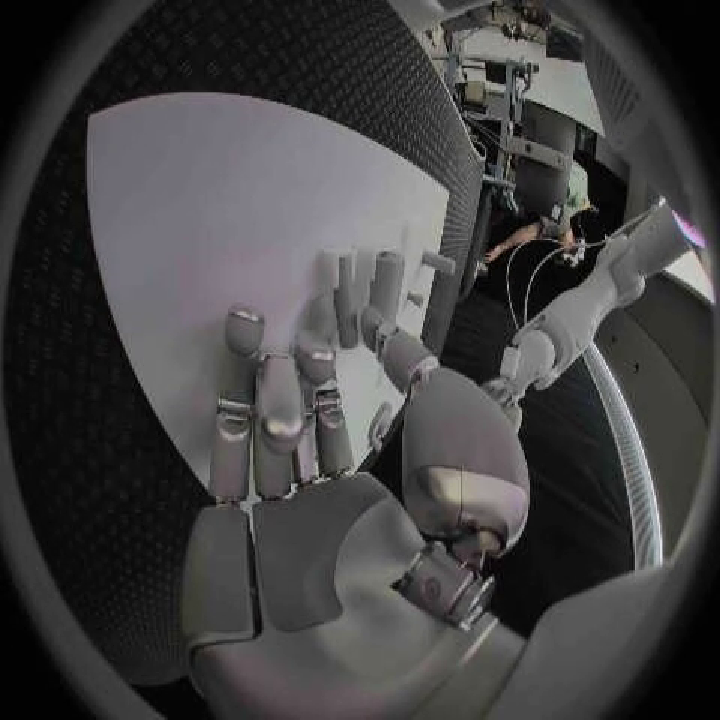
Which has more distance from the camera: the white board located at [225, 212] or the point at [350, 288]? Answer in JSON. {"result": "point at [350, 288]"}
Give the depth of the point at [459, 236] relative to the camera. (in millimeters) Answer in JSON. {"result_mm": 424}
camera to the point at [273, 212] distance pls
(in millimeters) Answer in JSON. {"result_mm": 87}
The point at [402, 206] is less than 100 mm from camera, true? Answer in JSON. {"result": false}
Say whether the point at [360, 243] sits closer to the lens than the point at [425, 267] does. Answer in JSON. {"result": true}
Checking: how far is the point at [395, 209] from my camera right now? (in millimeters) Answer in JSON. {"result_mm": 167}
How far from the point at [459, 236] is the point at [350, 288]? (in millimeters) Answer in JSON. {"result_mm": 445}
